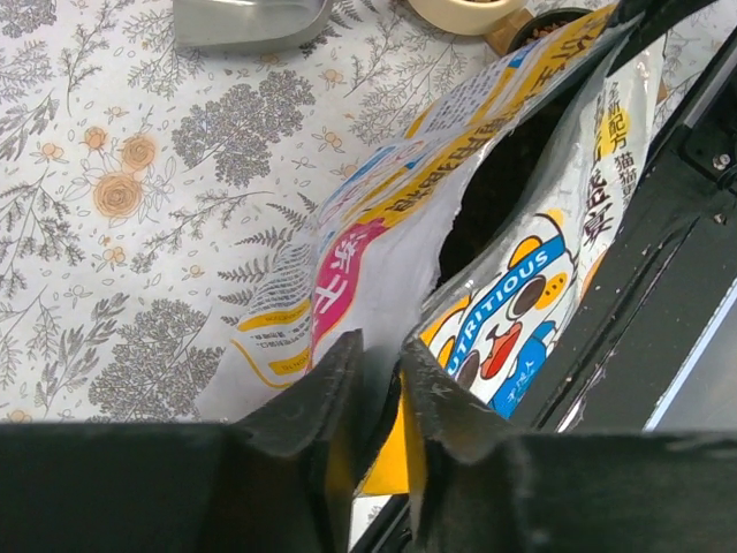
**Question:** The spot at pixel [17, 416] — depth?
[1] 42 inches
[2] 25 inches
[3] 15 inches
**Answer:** [3] 15 inches

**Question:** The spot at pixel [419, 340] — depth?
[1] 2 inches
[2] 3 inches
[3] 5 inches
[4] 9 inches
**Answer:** [3] 5 inches

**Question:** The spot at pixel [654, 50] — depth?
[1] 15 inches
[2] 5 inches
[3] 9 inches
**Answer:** [3] 9 inches

